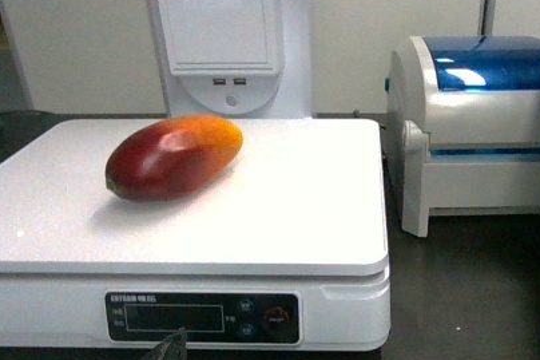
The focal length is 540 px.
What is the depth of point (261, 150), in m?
0.52
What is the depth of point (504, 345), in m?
0.41
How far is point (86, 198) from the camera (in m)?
0.43
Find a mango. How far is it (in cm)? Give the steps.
Position in the image: (173, 155)
Opposite edges: (106, 174), (242, 140)
Span in the image = √((242 − 106)² + (174 − 140)²) = 140 px
True span ≈ 11.2 cm
Depth = focal length × true span / span in the image = 540 × 11.2 / 140 = 43.2 cm
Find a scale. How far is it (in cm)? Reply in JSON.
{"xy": [63, 281], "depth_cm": 36.2}
